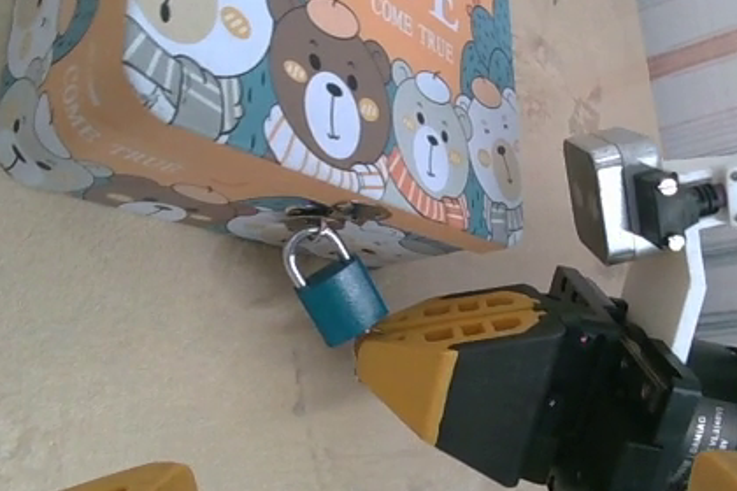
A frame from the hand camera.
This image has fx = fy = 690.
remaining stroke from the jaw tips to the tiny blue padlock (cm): 12.8
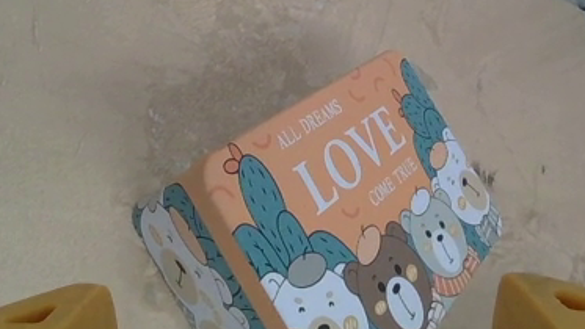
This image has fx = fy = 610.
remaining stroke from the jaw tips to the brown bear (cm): 15.2
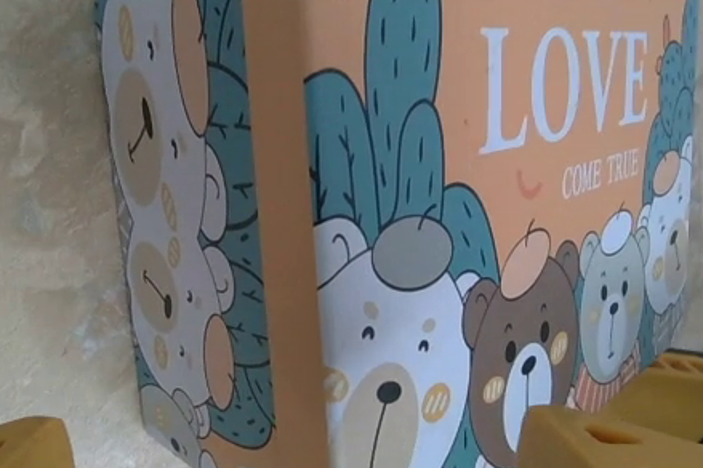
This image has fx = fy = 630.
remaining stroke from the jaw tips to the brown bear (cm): 4.6
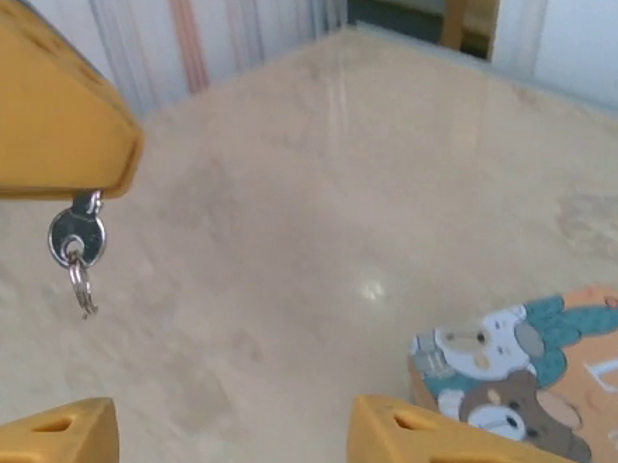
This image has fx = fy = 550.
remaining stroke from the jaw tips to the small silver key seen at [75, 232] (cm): 4.1
